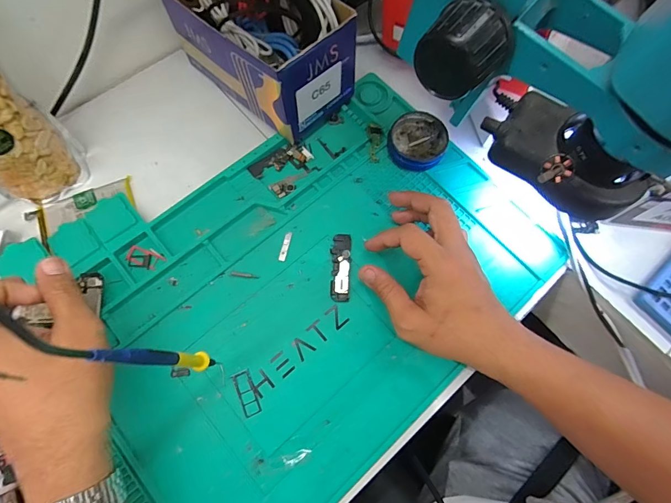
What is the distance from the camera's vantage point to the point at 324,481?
0.995 feet

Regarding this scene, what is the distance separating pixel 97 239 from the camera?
35.6 centimetres

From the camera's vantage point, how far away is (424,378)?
335 mm

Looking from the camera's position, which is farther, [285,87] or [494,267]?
[494,267]

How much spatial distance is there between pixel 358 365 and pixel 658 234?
343 mm

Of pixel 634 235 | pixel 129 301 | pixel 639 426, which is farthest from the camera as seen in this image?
pixel 634 235

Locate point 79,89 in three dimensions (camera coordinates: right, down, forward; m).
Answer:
(-0.277, -0.175, 0.404)

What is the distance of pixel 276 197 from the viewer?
385mm

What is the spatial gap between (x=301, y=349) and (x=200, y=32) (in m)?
0.320

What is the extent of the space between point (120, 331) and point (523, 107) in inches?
15.70

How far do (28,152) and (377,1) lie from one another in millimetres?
384

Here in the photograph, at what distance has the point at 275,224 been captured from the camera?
37.6 centimetres

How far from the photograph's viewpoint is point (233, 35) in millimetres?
377

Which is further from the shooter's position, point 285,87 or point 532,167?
point 285,87

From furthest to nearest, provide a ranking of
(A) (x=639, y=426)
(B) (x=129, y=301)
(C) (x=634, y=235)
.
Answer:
(C) (x=634, y=235) → (B) (x=129, y=301) → (A) (x=639, y=426)

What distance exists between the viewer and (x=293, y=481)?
0.303 m

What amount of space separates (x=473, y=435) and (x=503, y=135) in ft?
1.360

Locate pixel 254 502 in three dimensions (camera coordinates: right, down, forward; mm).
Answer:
(-64, 200, 297)

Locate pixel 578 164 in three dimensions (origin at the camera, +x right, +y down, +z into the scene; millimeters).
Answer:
(184, -66, 283)

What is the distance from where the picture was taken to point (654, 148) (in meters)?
0.223

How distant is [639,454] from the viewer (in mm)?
274

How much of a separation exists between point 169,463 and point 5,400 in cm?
13.3

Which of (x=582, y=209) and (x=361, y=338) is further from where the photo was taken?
(x=361, y=338)
